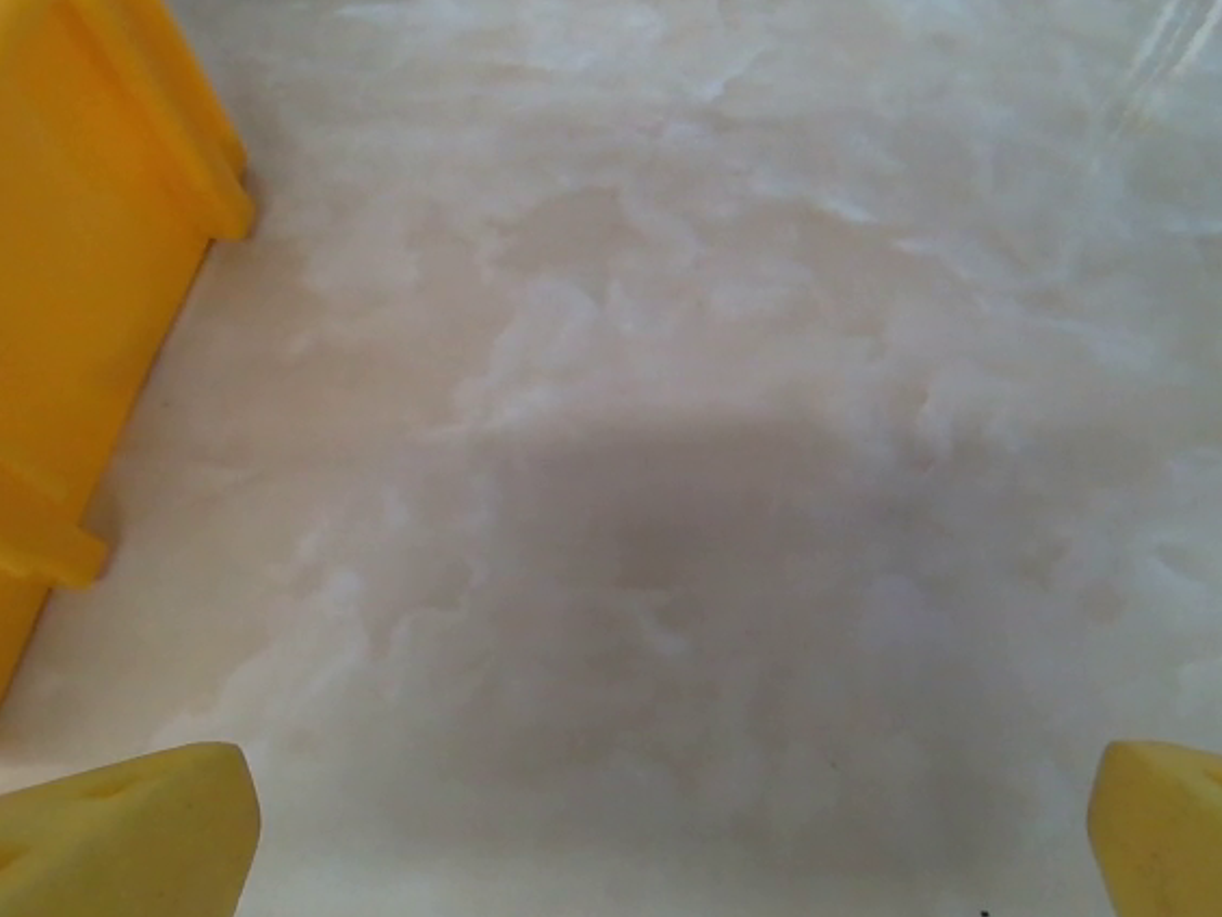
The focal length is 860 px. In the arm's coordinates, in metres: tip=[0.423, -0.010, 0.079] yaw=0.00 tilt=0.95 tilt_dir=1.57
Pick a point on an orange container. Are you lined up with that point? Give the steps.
Orange container: pixel (111, 152)
Spot straight below the gripper: (673, 841)
Gap right in the picture ≈ -0.108 m
Gap up in the picture ≈ 0.118 m
Picture right, in the arm's axes = (cos(yaw), sin(yaw)) = (cos(0.00), sin(0.00)) = (1.000, 0.000)
Picture up, in the arm's axes = (-sin(yaw), cos(yaw)) = (0.000, 1.000)
Move = gap right * picture right + gap up * picture up = -0.108 * (1.000, 0.000) + 0.118 * (0.000, 1.000) = (-0.108, 0.118) m
Goal = tip + move = (0.423, -0.010) + (-0.108, 0.118) = (0.315, 0.108) m
Distance to move = sqrt((-0.108)^2 + 0.118^2) = 0.160 m
Lined up (within 0.02 m)? 0.160 >= 0.02, so no
